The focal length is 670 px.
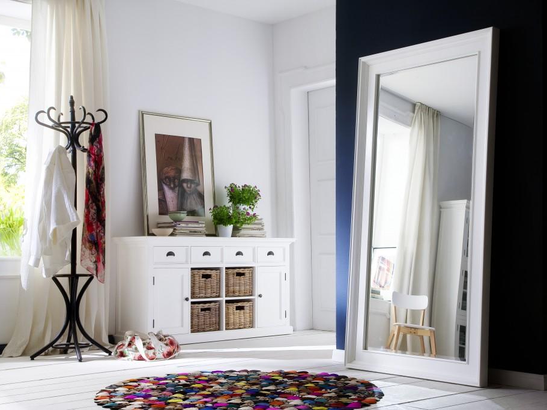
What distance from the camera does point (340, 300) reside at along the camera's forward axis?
4.36 meters

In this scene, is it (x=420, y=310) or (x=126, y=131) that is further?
(x=126, y=131)

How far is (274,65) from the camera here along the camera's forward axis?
665 centimetres

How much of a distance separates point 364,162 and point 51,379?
2.23m

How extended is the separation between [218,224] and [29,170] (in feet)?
5.33

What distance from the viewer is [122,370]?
4.07 meters

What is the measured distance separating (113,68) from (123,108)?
13.3 inches

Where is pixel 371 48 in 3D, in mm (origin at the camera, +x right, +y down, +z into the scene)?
(628, -995, 4233)

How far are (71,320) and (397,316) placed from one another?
7.45ft

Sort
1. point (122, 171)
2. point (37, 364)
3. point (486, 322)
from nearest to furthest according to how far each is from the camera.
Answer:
point (486, 322)
point (37, 364)
point (122, 171)

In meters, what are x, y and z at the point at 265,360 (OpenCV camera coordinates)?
(-0.06, 1.03, 4.40)

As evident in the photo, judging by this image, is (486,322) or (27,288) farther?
(27,288)

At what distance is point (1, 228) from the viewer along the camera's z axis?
16.4 feet

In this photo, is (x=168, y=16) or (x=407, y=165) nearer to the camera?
(x=407, y=165)

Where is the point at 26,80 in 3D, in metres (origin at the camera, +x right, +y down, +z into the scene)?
(-1.96, -0.99, 5.32)

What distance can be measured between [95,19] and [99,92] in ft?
1.90

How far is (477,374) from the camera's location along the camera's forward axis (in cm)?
338

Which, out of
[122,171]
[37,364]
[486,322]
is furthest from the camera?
[122,171]

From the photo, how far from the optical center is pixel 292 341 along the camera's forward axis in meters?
5.42

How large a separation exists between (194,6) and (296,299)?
2.86 m

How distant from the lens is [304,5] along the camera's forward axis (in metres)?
6.11

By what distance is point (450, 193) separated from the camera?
364cm

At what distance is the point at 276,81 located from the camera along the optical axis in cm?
659
